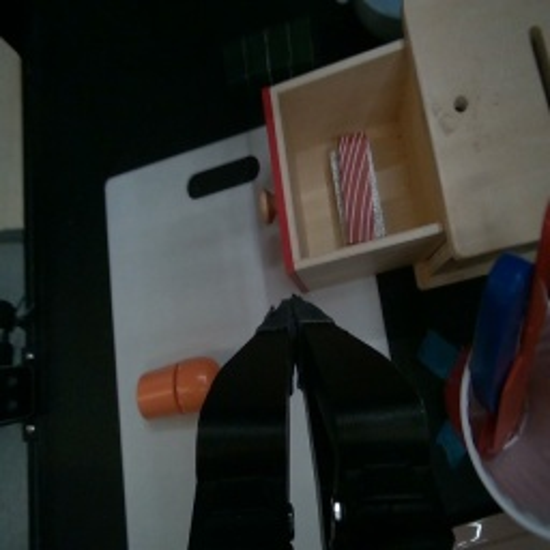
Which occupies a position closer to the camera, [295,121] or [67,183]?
[295,121]

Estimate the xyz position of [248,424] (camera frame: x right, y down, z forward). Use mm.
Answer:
(-6, 24, 72)

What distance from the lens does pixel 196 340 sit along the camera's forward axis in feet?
1.15

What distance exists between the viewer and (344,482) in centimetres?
7.2

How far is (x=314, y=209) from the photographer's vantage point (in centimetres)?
34.7

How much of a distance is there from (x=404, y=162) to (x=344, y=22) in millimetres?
156

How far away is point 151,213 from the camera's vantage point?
0.39m

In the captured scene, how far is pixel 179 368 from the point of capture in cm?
32.6

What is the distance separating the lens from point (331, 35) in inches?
15.24

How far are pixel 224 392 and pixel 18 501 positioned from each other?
41.4cm

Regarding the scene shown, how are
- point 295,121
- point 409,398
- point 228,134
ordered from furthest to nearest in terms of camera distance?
point 228,134
point 295,121
point 409,398

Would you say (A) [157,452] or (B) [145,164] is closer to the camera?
(A) [157,452]

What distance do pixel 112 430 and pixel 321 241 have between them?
263 millimetres

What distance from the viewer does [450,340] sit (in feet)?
0.97

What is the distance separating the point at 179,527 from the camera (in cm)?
32.1

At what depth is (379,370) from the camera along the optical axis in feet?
0.28

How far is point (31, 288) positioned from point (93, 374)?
0.414ft

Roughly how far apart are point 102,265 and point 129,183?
0.08m

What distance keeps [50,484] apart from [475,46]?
19.54 inches

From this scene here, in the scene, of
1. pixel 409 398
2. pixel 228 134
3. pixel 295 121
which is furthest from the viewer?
pixel 228 134

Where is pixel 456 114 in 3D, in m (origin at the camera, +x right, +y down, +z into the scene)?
(0.129, -0.086, 0.238)

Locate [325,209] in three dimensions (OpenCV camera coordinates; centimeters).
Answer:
(5.2, -5.1, 34.5)
